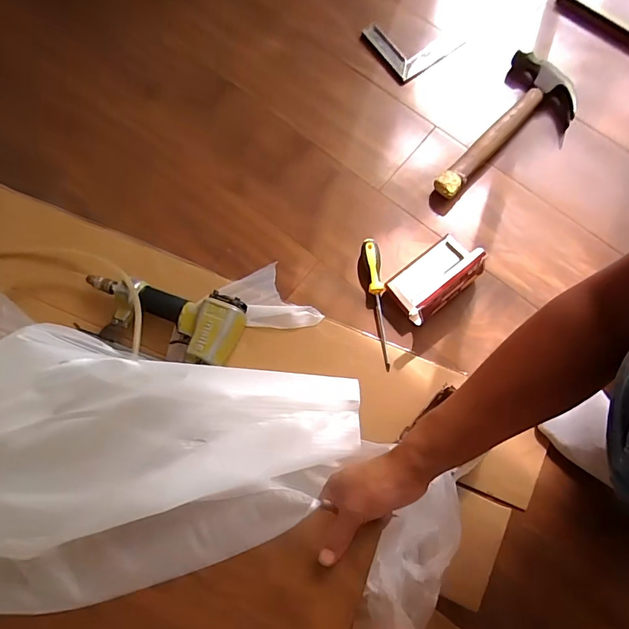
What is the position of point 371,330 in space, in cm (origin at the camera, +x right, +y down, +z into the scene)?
(9.0, 2.8, 67.1)

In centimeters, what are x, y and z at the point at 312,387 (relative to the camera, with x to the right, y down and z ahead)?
(-0.2, 9.5, 54.0)

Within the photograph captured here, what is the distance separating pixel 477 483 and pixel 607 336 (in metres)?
0.320

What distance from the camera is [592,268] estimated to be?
2.135ft

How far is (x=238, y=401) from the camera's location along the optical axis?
0.509 m

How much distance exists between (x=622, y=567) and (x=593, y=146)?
629 millimetres

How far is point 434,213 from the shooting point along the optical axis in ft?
2.295

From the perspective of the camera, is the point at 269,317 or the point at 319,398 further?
the point at 269,317

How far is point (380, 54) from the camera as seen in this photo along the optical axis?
2.565ft

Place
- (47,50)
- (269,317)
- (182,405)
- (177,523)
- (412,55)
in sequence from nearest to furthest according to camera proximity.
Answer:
(177,523) < (182,405) < (269,317) < (412,55) < (47,50)

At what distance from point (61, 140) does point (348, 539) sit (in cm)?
82.6

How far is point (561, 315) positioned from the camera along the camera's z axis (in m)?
0.378

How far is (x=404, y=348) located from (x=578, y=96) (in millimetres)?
498

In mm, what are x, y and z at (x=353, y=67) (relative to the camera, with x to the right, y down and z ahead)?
(71, -413, 786)

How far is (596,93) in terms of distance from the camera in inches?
27.97

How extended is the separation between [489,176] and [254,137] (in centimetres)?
39.5

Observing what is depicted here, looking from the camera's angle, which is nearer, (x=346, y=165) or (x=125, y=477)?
(x=125, y=477)

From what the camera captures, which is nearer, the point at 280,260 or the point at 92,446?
the point at 92,446

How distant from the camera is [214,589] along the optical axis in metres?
0.449

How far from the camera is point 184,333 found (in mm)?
669

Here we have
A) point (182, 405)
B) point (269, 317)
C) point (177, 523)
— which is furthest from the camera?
point (269, 317)

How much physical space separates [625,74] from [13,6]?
1.027 m

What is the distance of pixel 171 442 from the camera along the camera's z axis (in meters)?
0.506
